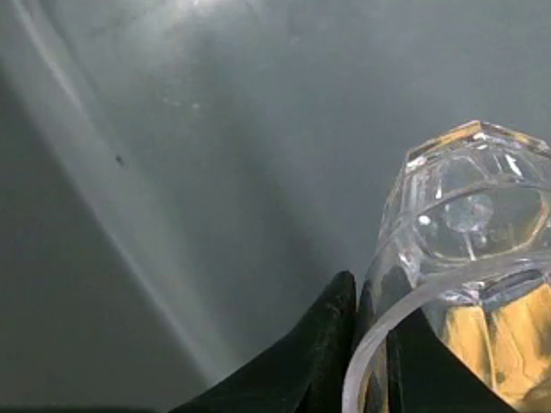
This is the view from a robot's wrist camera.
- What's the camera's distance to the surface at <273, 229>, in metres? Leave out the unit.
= 0.295
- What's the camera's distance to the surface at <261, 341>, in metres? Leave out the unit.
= 0.308
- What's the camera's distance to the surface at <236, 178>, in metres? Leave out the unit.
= 0.289
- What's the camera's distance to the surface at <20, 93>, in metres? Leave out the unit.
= 0.278
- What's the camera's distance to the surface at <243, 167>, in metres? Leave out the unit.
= 0.288
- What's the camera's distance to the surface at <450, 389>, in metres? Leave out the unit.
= 0.083
